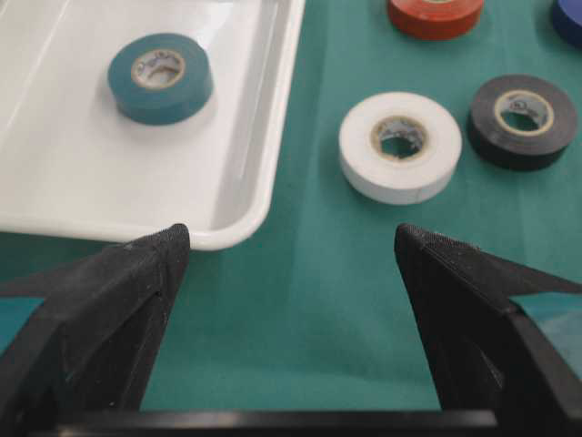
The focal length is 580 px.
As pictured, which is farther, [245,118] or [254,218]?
[245,118]

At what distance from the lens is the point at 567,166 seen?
36.8 cm

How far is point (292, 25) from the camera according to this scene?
389mm

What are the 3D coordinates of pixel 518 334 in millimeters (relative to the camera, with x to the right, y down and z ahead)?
(39, 20, 94)

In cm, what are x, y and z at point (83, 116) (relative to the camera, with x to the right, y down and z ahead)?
(-14.1, -6.9, 40.9)

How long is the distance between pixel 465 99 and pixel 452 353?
0.996 feet

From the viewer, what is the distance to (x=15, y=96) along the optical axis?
41.6 centimetres

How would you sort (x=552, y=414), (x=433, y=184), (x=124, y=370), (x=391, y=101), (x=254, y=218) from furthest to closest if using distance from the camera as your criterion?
1. (x=391, y=101)
2. (x=433, y=184)
3. (x=254, y=218)
4. (x=124, y=370)
5. (x=552, y=414)

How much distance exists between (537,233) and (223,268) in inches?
7.45

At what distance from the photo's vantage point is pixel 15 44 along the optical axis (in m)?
0.422

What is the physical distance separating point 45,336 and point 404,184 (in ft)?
0.926

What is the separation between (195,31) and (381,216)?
0.211 m

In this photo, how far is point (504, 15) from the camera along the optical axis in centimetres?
43.9

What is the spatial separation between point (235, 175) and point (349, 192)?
7.4 cm

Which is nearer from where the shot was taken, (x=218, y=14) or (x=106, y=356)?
(x=106, y=356)

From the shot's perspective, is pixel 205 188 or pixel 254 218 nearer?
pixel 254 218

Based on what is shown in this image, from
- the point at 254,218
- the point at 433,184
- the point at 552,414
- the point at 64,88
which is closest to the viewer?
the point at 552,414

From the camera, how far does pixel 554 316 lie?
0.095 meters

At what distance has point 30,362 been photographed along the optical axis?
0.288 feet

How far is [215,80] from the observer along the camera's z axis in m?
0.419

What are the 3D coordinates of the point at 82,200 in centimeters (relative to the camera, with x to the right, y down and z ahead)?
(-12.9, -0.9, 37.4)

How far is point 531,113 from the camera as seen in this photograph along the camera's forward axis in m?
0.382

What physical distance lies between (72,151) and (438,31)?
274 mm
